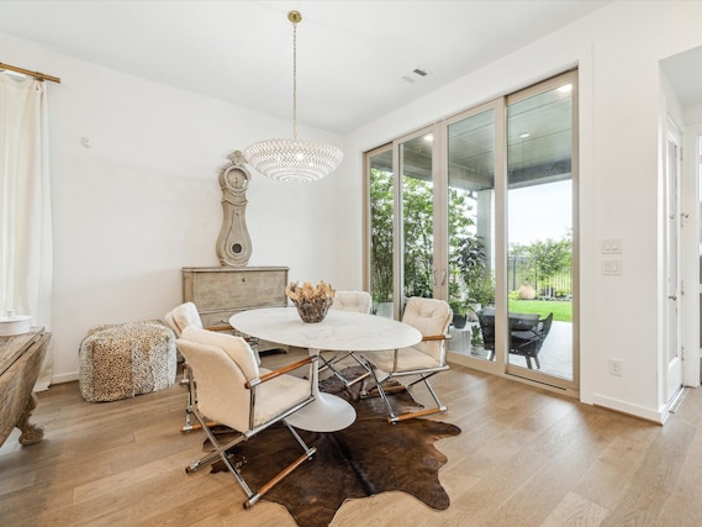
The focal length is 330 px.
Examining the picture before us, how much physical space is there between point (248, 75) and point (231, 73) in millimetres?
179

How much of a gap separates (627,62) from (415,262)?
2684mm

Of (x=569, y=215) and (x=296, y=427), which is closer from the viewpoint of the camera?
(x=296, y=427)

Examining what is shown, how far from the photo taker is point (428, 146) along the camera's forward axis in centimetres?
419

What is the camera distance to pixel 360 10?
261cm

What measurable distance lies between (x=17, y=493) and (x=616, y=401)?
3.88m

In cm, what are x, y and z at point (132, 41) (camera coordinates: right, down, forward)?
(-200, -203, 293)

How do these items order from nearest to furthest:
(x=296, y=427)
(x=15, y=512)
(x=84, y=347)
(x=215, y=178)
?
(x=15, y=512) < (x=296, y=427) < (x=84, y=347) < (x=215, y=178)

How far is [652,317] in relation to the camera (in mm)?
2493

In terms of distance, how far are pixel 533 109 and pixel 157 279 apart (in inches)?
170

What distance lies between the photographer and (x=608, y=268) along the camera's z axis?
2694mm

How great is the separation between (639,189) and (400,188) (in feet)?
8.52

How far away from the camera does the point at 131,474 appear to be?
1787mm

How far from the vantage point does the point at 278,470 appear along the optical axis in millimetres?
1853

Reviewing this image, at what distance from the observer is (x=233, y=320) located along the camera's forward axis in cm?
258

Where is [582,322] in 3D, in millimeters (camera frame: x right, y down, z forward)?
(1933, 496, 2848)

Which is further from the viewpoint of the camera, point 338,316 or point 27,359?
point 338,316

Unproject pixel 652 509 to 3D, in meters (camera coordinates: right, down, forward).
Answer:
(1.44, 1.18, 1.64)

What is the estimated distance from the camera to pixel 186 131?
386 cm

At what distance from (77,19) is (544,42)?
13.1ft

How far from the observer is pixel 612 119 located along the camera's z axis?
2657 mm

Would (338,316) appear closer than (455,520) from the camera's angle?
No

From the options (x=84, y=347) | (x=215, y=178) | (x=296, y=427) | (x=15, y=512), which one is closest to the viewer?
(x=15, y=512)
